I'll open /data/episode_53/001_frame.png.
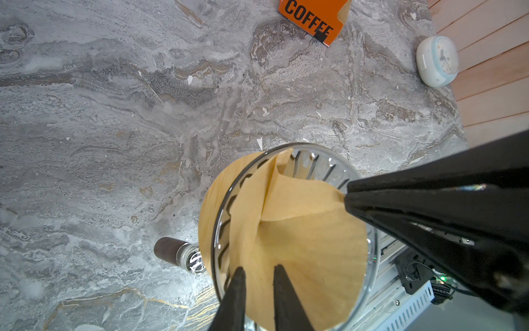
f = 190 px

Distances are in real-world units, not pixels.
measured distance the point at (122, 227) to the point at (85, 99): 15.3 cm.
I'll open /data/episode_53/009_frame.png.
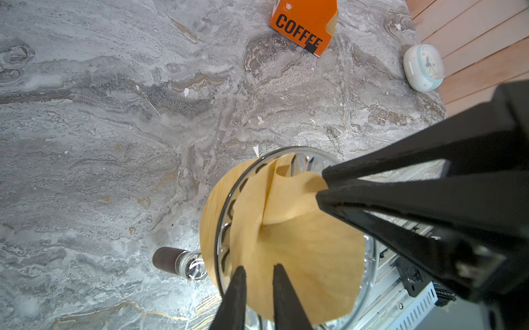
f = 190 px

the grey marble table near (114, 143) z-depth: 23.7 cm.
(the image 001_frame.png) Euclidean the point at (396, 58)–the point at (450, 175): 46.1 cm.
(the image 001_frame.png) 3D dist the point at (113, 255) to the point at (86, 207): 6.2 cm.
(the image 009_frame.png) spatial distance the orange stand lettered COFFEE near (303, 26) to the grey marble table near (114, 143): 34.1 cm.
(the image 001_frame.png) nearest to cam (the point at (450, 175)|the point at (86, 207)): The point at (450, 175).
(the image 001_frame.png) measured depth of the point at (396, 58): 41.3 cm.
